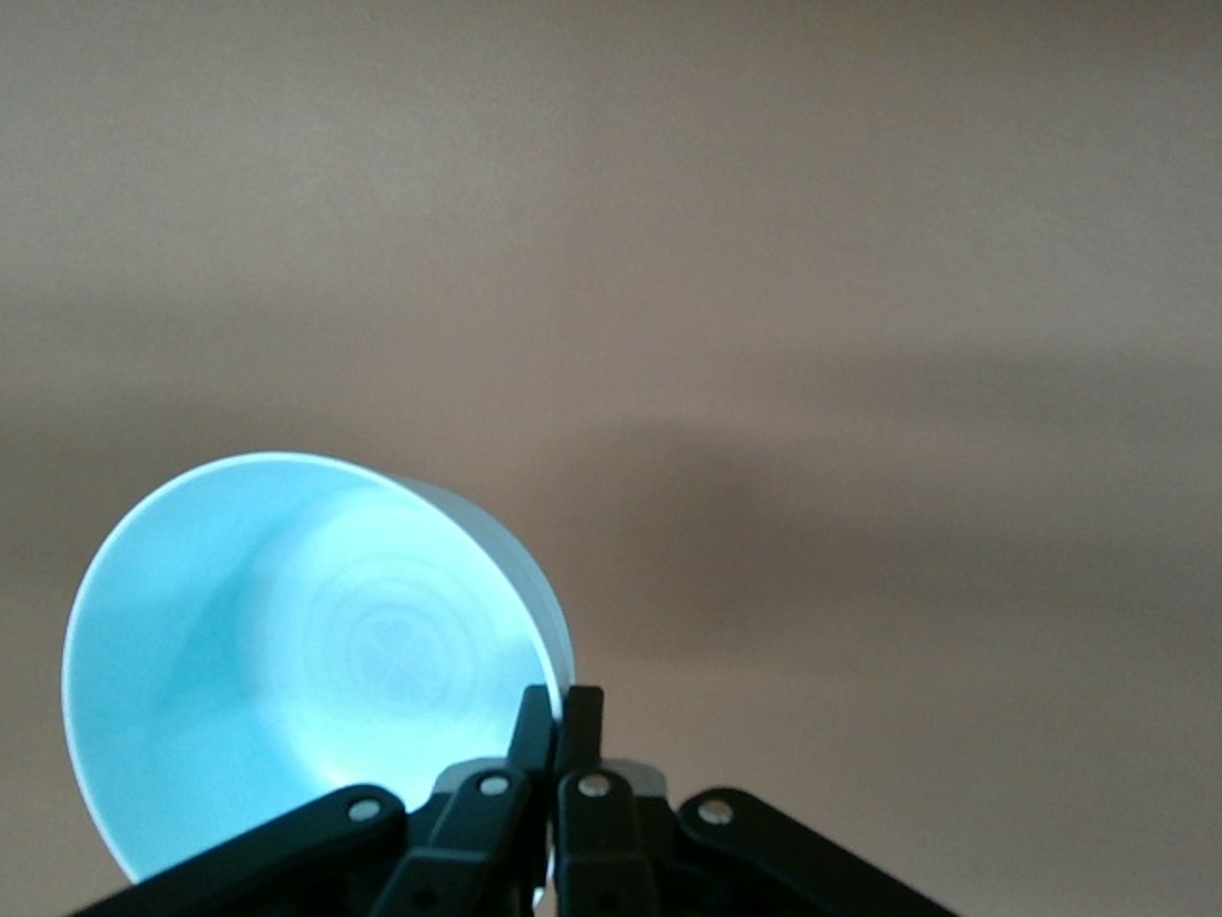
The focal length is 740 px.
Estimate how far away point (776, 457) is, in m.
0.359
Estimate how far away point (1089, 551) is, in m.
0.355
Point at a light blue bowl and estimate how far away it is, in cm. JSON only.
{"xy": [298, 625], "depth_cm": 19.6}
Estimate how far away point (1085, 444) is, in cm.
34.3
